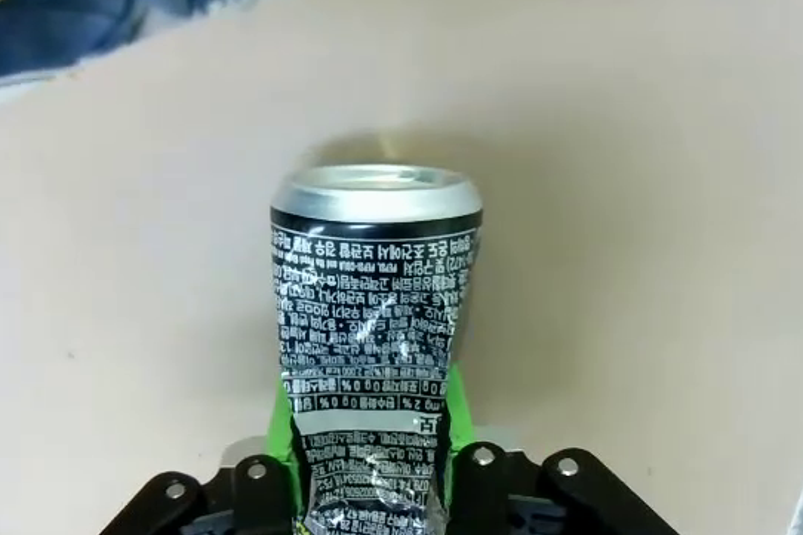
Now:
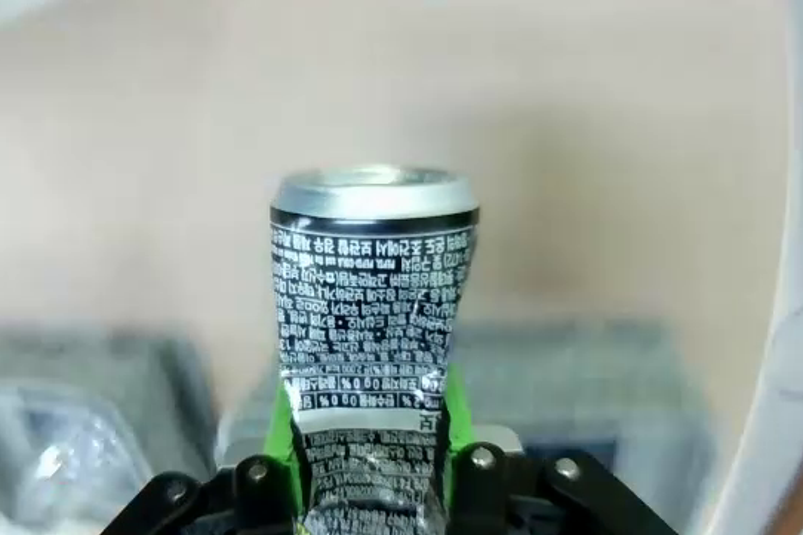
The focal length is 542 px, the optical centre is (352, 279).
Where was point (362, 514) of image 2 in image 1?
moved
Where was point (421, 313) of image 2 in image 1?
moved
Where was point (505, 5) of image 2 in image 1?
hidden
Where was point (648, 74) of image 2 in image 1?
[633, 330]
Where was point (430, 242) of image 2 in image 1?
moved
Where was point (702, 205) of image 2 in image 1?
[706, 480]
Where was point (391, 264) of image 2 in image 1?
moved
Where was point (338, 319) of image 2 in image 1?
moved
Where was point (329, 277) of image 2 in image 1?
moved
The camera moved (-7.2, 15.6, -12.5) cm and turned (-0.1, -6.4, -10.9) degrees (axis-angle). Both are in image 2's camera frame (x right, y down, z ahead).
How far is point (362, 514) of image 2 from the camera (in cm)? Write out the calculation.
Same point in image 1: it moved, so can't triangulate
Estimated depth ≈ 13.6 cm
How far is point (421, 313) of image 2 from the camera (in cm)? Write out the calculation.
Same point in image 1: it moved, so can't triangulate
Estimated depth ≈ 12.0 cm
